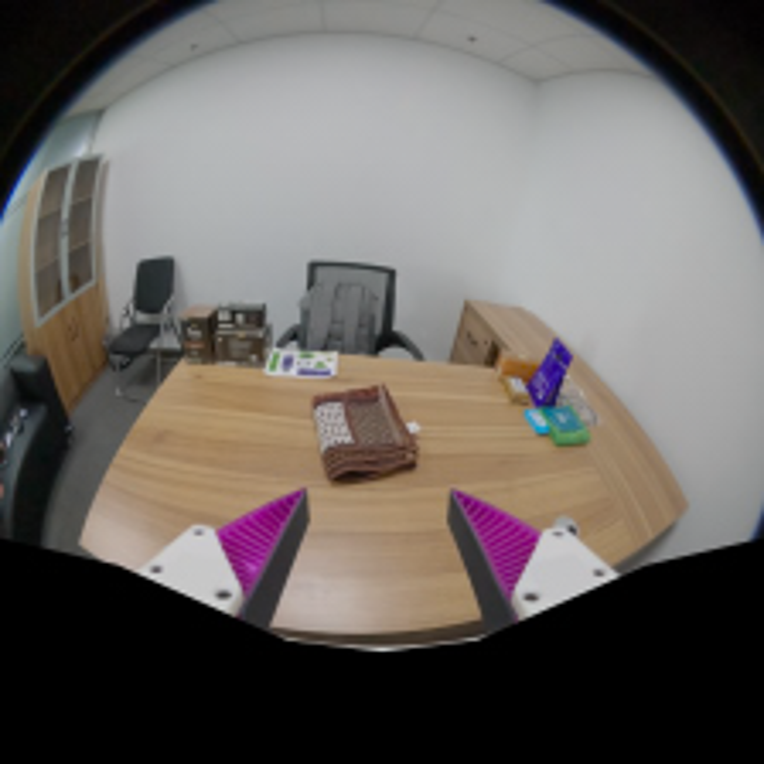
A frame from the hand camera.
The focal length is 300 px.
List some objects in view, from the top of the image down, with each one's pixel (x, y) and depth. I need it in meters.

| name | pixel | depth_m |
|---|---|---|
| black office chair | [380, 281] | 1.332 |
| black office chair | [148, 312] | 1.527 |
| gray backpack | [332, 315] | 1.200 |
| cardboard box | [230, 315] | 0.666 |
| cardboard box | [196, 322] | 0.651 |
| wooden cabinet | [486, 332] | 1.336 |
| cardboard box | [233, 346] | 0.707 |
| orange box | [506, 363] | 0.869 |
| small blue packet | [544, 387] | 0.779 |
| small blue packet | [537, 421] | 0.711 |
| green box | [564, 424] | 0.702 |
| brown folded cloth | [363, 434] | 0.556 |

